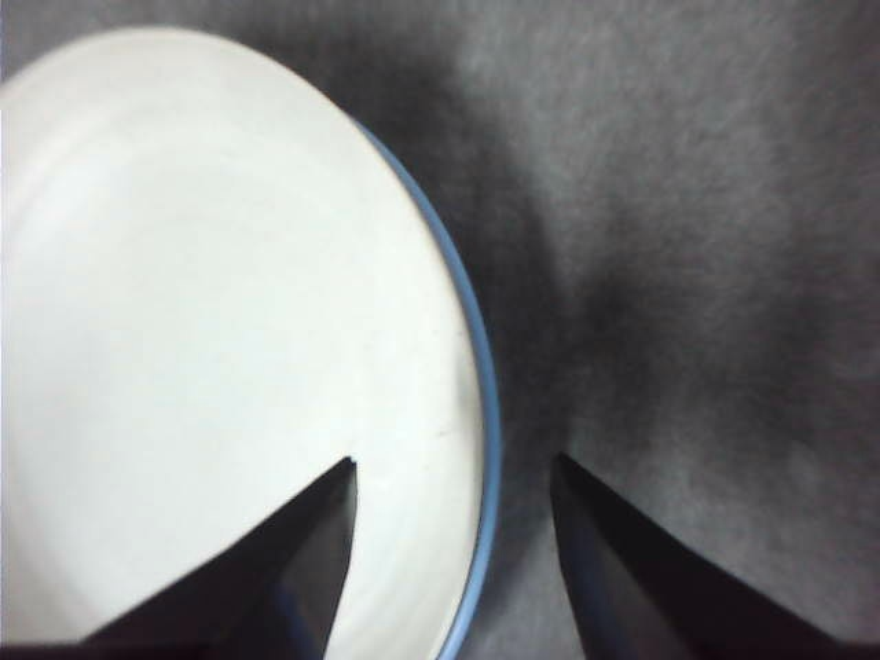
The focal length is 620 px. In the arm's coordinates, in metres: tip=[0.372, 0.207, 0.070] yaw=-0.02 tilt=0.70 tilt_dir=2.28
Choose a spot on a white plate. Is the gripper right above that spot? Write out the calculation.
White plate: at (237, 316)
Spot straight below the gripper: (480, 472)
Error right in the image ≈ -0.085 m
Error up in the image ≈ 0.039 m
Image right, in the arm's axes = (cos(yaw), sin(yaw)) = (cos(-0.02), sin(-0.02)) = (1.000, -0.020)
Image up, in the arm's axes = (-sin(yaw), cos(yaw)) = (0.020, 1.000)
Move = error right * image right + error up * image up = -0.085 * (1.000, -0.020) + 0.039 * (0.020, 1.000) = (-0.084, 0.041) m
Target = tip + move = (0.372, 0.207) + (-0.084, 0.041) = (0.288, 0.248) m
Length of the move = sqrt((-0.084)^2 + 0.041^2) = 0.093 m
Lined up (within 0.02 m)? 0.093 >= 0.02, so no
